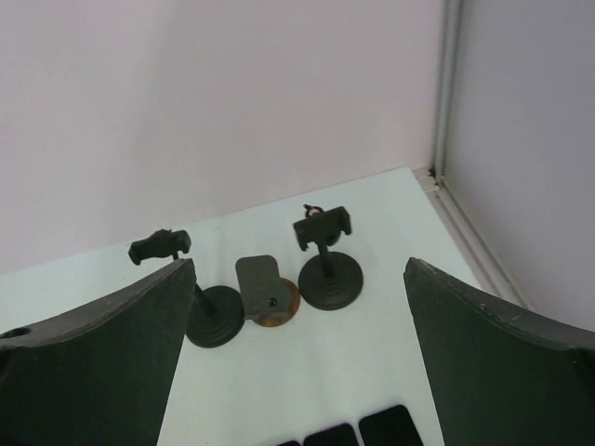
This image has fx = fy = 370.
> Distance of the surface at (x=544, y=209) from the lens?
48.7cm
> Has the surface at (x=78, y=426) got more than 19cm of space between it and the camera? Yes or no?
no
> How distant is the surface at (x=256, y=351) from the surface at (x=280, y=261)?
17.5cm
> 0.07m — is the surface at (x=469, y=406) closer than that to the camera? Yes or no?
no
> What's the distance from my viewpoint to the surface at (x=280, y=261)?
68.6cm
